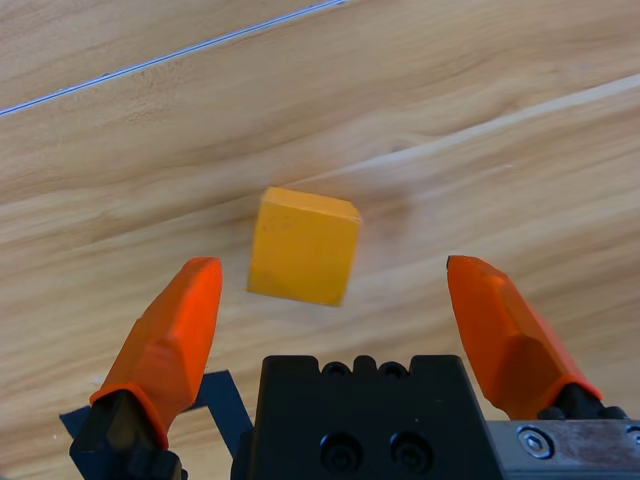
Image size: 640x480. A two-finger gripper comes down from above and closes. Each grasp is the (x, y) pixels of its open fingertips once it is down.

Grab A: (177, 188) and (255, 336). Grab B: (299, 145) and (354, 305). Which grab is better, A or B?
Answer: B

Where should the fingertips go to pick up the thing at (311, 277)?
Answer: [[235, 223], [369, 246]]

